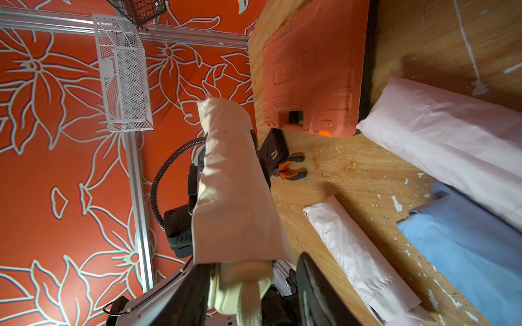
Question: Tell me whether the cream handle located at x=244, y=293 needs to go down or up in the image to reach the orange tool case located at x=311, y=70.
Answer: up

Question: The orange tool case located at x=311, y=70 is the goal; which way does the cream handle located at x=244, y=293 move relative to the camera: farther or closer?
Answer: farther

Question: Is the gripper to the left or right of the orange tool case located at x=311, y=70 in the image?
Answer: left

